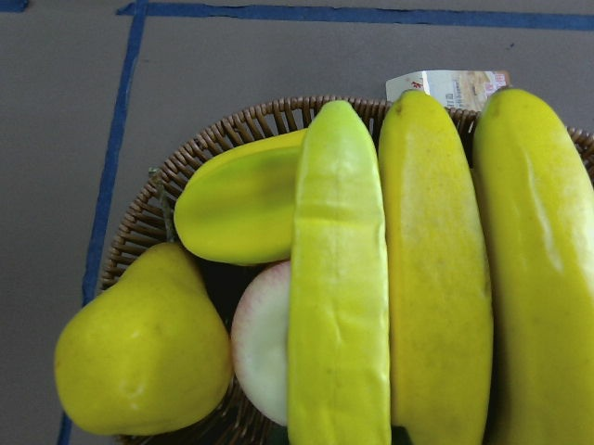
est. distance the surface at x=487, y=69 to the surface at x=384, y=157	13.9 cm.
straight-line distance the surface at x=384, y=172 to the surface at x=122, y=56	22.1 cm.
more remote of the surface at x=40, y=99 and the surface at x=384, y=157	The surface at x=40, y=99.
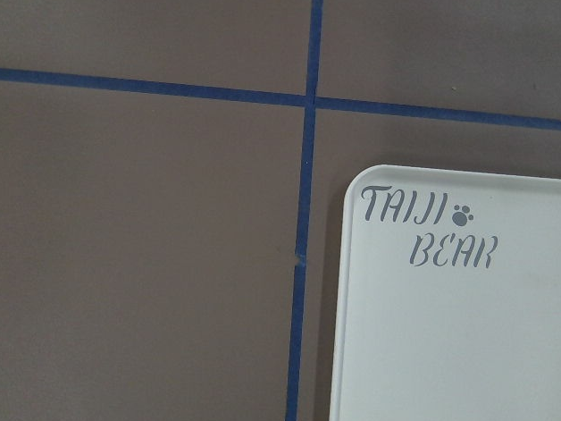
est. distance the surface at x=507, y=154 to the surface at x=53, y=276	40.6 cm.
straight-line distance the surface at x=489, y=172 to the surface at x=275, y=133	19.6 cm.
